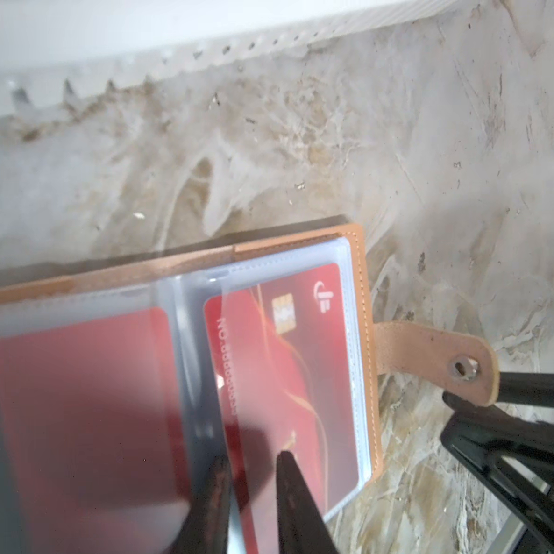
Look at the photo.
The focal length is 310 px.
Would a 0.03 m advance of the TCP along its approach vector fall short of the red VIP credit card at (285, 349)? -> no
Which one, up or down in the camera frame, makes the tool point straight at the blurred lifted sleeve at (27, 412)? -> up
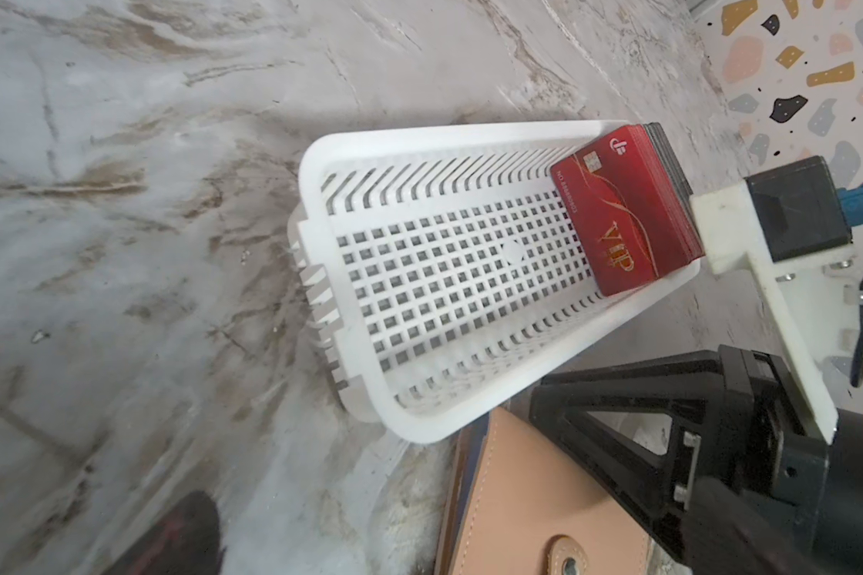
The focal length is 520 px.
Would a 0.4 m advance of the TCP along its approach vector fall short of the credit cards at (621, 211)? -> no
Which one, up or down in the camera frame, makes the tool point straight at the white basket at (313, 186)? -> up
